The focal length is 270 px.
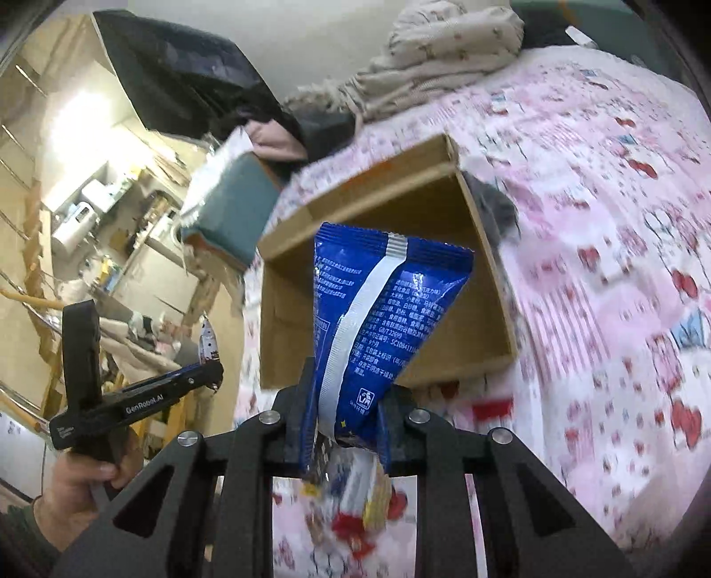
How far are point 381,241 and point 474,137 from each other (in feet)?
1.689

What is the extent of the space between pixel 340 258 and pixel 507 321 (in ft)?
0.476

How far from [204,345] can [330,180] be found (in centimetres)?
63.8

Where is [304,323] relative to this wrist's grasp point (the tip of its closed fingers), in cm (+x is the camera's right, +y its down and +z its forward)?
(-6.2, 0.5, 28.2)

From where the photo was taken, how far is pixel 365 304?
0.317 ft

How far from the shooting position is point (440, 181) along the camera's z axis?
0.243m

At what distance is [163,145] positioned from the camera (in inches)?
96.19

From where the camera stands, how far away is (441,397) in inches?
10.77

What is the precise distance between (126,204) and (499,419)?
362.2cm

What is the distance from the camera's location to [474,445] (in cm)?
6.6

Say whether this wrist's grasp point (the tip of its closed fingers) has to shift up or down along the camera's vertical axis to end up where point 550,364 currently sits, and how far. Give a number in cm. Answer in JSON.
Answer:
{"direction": "down", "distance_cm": 3.1}

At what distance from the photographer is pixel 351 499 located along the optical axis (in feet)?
0.748

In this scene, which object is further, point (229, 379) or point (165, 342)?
point (165, 342)

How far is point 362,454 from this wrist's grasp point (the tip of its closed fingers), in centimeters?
19.2

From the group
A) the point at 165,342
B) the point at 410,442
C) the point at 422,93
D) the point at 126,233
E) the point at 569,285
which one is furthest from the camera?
the point at 126,233

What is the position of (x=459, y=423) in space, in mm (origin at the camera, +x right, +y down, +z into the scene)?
(119, 132, 243)

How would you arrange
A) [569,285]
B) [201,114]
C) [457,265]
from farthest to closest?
[201,114] → [569,285] → [457,265]

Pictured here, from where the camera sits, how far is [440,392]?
10.94 inches

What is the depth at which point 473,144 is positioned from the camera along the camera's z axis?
0.432 m

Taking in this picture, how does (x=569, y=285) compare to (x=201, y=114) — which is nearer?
(x=569, y=285)

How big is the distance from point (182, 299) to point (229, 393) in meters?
1.610

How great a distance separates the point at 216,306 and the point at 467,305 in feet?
7.108

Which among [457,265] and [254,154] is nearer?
[457,265]

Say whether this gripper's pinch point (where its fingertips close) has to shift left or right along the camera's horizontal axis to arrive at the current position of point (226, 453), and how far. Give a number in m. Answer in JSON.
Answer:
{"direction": "left", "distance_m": 0.035}

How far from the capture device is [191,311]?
2.451m

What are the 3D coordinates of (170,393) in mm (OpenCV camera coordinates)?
(-137, 77, 175)

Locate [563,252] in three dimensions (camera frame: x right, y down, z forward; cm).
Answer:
(25.5, -5.1, 24.1)
